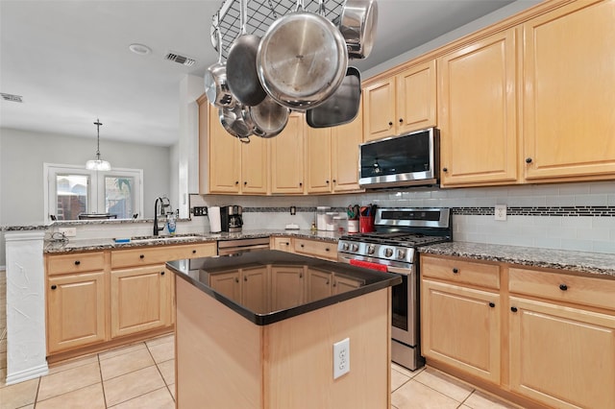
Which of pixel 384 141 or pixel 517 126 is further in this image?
pixel 384 141

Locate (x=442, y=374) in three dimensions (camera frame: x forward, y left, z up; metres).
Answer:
(2.16, -0.94, -1.19)

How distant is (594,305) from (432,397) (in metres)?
1.03

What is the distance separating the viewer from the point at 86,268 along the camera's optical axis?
2.40 m

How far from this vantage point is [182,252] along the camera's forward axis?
281 centimetres

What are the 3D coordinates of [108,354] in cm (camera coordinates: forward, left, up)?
(249, 160, -121)

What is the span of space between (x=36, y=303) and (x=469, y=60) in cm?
357

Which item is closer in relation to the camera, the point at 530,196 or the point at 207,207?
the point at 530,196

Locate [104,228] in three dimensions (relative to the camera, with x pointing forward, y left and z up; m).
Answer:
(2.97, 1.95, -0.23)

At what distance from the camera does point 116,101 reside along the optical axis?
4.39 metres

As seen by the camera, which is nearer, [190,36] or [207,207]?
[190,36]

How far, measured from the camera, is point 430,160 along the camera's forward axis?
2.43 meters

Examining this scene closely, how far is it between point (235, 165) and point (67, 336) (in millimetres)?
2081

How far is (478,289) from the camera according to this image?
6.30 feet

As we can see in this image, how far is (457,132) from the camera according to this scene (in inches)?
92.0

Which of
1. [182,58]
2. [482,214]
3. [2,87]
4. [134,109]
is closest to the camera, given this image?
[482,214]

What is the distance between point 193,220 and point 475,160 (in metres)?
2.82

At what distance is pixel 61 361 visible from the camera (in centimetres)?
236

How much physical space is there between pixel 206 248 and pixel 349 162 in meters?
1.65

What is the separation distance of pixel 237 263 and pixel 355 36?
109 cm

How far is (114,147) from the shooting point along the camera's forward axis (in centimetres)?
680

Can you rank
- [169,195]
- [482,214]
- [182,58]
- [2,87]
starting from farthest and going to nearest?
[169,195]
[2,87]
[182,58]
[482,214]

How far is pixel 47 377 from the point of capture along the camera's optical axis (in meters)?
2.16
